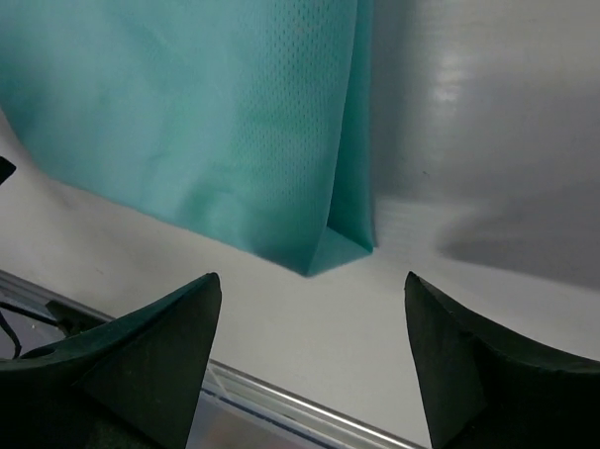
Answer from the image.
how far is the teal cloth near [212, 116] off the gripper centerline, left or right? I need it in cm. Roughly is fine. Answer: 3 cm left or so.
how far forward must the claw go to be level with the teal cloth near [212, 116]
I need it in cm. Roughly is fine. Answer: It's 3 cm.
